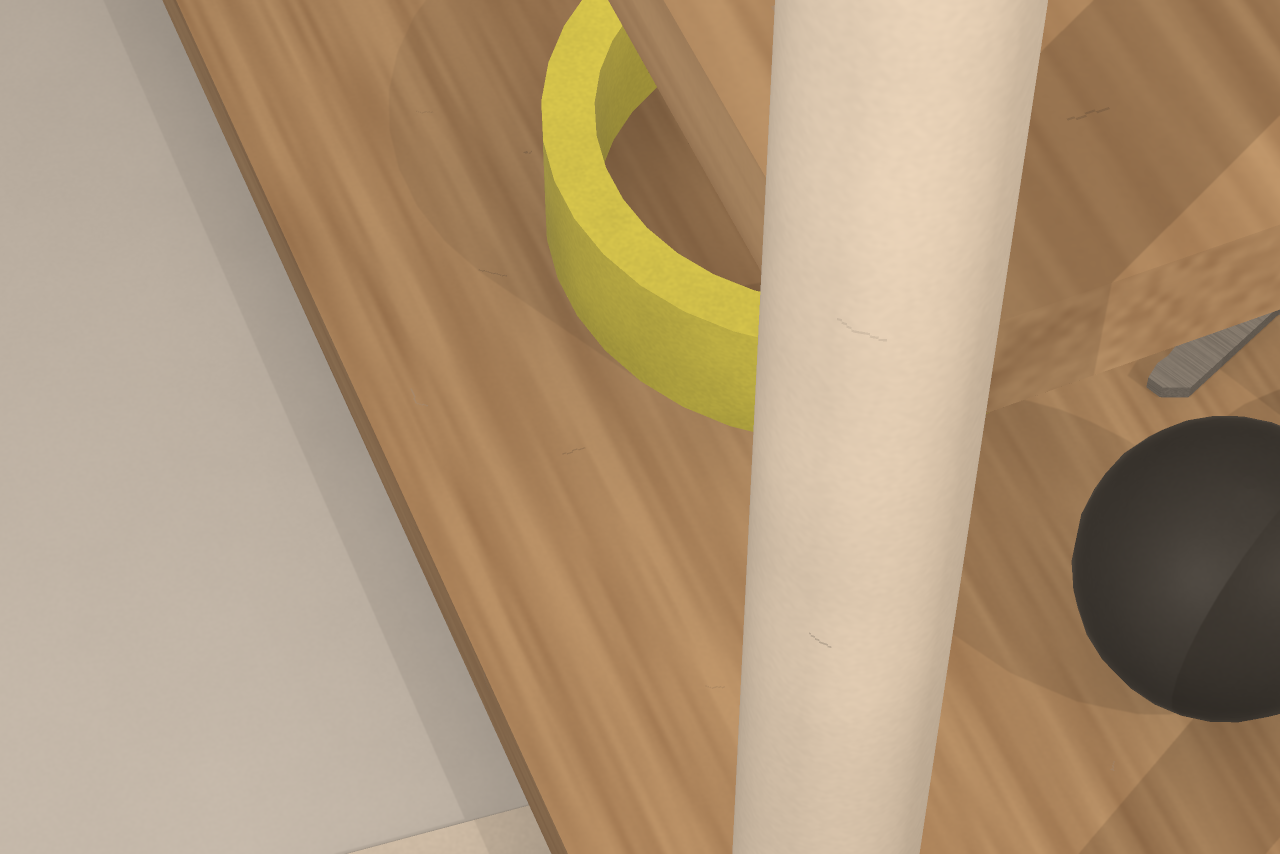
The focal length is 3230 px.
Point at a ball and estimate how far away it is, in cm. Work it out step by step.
Pixel: (1188, 568)
Opposite edges: (1176, 424), (1176, 713)
Size in pixels = 713 - 424 = 289 px
Actual size ≈ 4.0 cm
Distance from the camera = focal length · actual size / size in pixels = 3230 · 4.0 / 289 = 44.7 cm
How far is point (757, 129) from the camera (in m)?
0.26
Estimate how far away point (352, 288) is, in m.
0.51
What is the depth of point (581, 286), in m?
0.50
